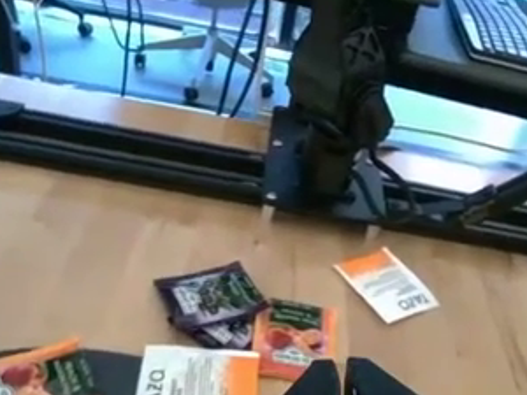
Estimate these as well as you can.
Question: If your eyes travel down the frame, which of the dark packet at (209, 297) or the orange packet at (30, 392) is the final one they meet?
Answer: the orange packet

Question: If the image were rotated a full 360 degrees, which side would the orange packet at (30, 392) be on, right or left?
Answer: left

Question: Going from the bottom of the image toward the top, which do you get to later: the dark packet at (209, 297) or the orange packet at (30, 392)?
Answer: the dark packet

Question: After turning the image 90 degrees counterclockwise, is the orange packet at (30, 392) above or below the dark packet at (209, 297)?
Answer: below

